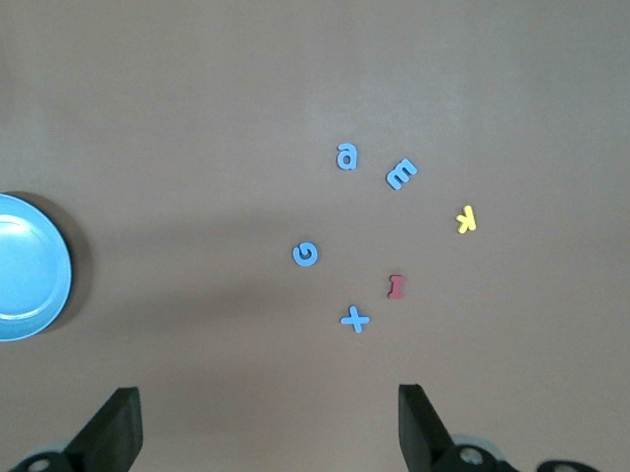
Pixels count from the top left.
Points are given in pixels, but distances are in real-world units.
point (168, 223) / point (139, 41) distance ... 23.3cm
depth at point (58, 383) ... 60.2cm
point (139, 41) observed depth ... 53.9cm
point (233, 274) to point (280, 228) straight line ... 8.9cm
point (168, 223) z distance from camera ... 57.3cm
camera range to point (233, 274) ... 58.5cm
straight-line distance point (58, 383) to point (535, 40) ... 78.3cm
point (535, 40) camera depth ... 55.0cm
